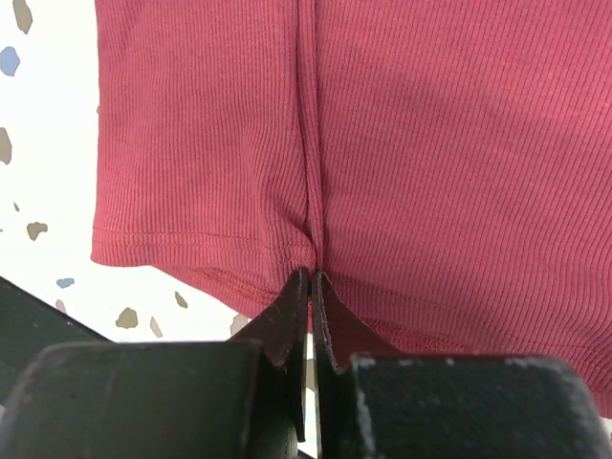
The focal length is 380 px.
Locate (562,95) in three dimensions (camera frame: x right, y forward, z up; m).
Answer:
(0.076, 0.113, 0.043)

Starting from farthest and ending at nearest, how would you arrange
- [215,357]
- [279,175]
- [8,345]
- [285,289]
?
[8,345]
[279,175]
[285,289]
[215,357]

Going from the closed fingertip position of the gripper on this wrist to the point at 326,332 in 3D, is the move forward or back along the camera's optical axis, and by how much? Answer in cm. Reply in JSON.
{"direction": "back", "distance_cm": 6.3}

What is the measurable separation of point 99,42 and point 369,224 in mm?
134

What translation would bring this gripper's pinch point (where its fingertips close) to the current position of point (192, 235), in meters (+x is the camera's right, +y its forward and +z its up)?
(-0.051, 0.014, 0.018)

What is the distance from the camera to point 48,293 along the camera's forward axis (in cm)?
22.7

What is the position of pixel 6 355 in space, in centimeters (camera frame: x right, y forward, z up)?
(-21.7, 26.2, -8.5)

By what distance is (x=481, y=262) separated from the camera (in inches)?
5.21

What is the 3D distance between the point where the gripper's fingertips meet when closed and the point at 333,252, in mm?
14

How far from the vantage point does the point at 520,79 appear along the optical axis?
115 mm

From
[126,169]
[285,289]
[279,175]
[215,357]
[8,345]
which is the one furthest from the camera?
[8,345]

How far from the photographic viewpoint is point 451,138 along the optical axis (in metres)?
0.13

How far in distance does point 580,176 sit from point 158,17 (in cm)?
16.2

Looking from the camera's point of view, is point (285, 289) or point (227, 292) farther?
point (227, 292)

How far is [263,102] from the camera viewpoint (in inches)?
5.45

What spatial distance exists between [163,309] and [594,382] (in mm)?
189

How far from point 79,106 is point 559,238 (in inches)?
8.15

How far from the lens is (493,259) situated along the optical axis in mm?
131

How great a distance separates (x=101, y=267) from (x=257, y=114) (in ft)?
0.42

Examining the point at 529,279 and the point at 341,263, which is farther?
the point at 341,263

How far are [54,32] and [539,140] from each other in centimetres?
20.3

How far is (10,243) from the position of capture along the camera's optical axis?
0.23 metres

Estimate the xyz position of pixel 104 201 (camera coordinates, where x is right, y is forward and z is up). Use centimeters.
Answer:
(-9.3, 16.6, 1.5)

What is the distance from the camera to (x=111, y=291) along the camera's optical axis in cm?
20.6

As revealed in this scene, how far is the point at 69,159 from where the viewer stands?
0.19 meters

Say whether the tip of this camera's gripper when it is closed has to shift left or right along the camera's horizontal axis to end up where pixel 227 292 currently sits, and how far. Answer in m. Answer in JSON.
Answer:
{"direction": "left", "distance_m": 0.038}

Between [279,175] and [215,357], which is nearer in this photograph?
[215,357]
